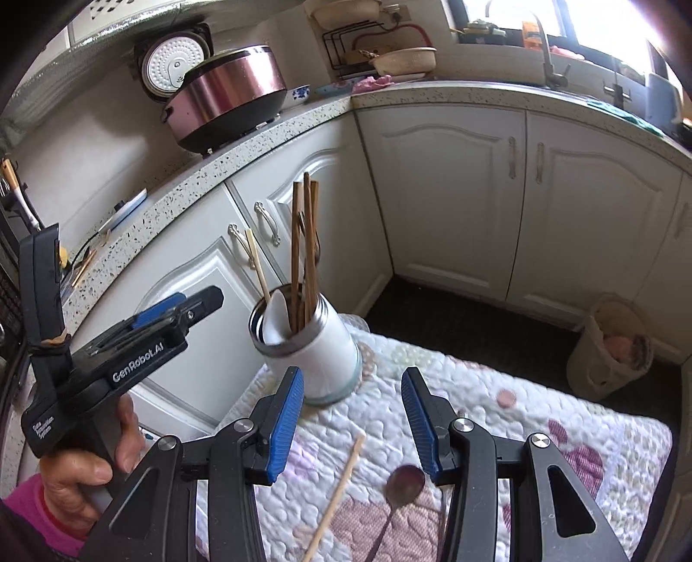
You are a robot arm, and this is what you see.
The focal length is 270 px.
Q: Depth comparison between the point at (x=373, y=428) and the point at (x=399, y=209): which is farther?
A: point at (x=399, y=209)
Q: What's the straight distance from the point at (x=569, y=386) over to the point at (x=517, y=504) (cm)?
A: 90.3
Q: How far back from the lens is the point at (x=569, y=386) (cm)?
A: 61.8
